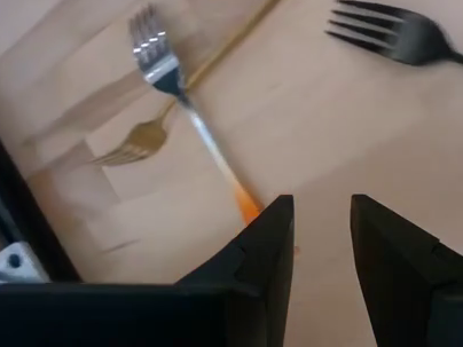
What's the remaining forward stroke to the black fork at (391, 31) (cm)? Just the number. 9.6
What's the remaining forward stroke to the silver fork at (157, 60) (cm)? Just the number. 12.5
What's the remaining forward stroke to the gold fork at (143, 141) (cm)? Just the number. 12.1
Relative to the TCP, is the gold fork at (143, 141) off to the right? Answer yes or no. no
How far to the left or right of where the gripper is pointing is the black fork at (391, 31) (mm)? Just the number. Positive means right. 42
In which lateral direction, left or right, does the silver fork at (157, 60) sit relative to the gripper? left
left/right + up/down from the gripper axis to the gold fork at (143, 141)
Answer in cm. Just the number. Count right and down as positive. (-9.9, 2.2)
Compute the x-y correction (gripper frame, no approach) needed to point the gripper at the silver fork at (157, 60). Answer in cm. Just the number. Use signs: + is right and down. (-8.6, -2.8)
